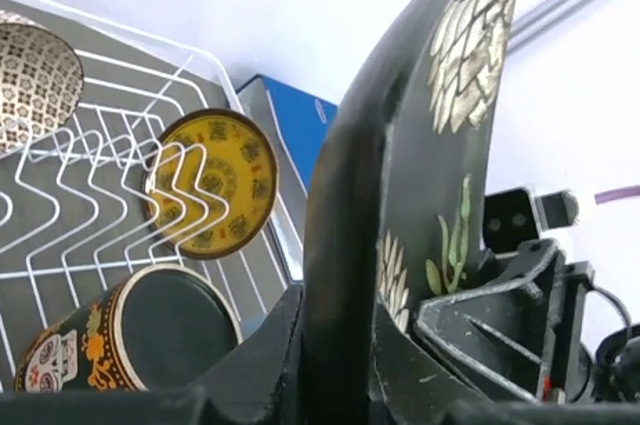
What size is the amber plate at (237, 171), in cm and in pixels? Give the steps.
True size ≈ 14.9 cm
Opposite edges: (184, 254), (239, 114)
Size in the image = sqrt((239 - 184)^2 + (254 - 114)^2) = 150 px
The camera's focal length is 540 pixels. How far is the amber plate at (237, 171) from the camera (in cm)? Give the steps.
Depth = focal length * true size / size in the image = 540 * 14.9 / 150 = 53.6 cm
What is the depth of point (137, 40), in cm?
65.8
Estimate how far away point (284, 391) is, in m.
0.079
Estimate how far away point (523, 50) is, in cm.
87.4
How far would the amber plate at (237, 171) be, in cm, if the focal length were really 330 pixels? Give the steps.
Depth = focal length * true size / size in the image = 330 * 14.9 / 150 = 32.8 cm
